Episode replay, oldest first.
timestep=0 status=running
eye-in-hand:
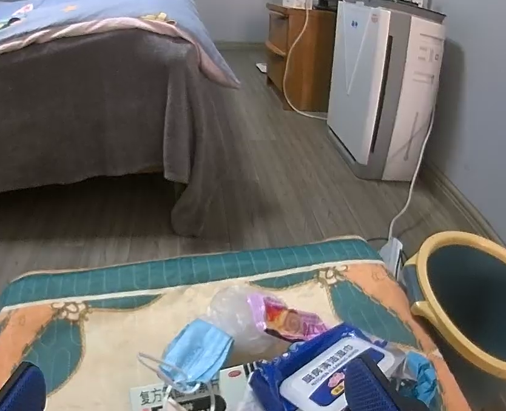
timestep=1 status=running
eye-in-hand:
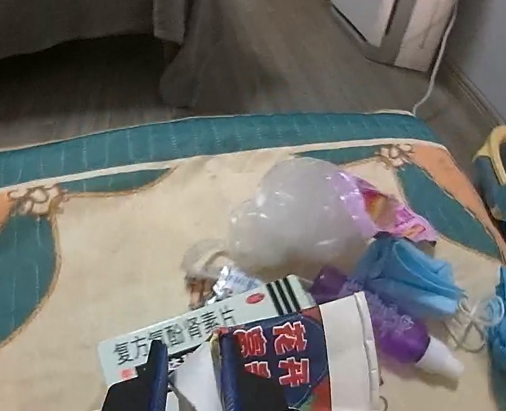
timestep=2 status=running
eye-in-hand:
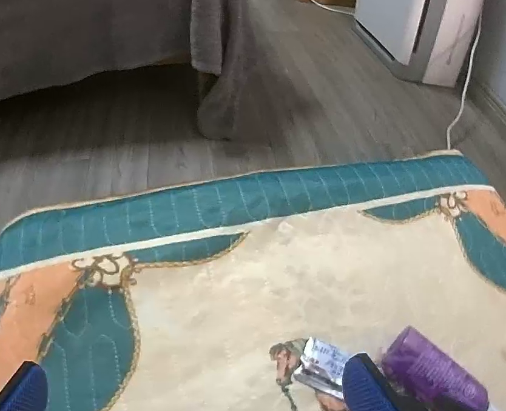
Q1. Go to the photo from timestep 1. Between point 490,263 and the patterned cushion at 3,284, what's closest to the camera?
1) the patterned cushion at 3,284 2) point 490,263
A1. 1) the patterned cushion at 3,284

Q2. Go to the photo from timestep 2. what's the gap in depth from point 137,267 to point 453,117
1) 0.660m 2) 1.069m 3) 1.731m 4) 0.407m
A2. 1) 0.660m

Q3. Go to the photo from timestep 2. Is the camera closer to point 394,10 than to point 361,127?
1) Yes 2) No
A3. 2) No

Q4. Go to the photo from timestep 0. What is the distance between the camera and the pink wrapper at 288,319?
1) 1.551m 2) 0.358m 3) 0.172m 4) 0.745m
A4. 2) 0.358m

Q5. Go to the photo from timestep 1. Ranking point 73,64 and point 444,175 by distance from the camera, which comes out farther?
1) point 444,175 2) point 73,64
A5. 2) point 73,64

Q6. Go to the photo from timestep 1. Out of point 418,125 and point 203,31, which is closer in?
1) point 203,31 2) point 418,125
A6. 2) point 418,125

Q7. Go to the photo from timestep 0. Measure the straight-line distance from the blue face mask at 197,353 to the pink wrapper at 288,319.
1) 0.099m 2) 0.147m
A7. 1) 0.099m

